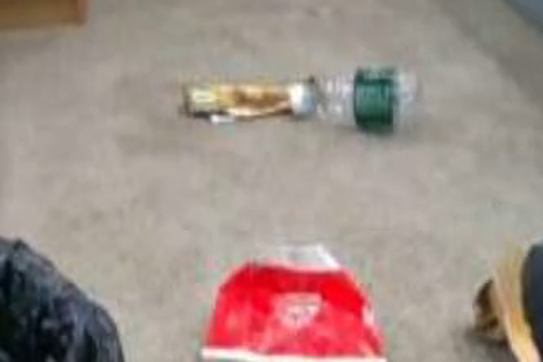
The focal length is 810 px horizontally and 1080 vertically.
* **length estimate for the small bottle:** 14.3cm.
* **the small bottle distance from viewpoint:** 110.2cm.
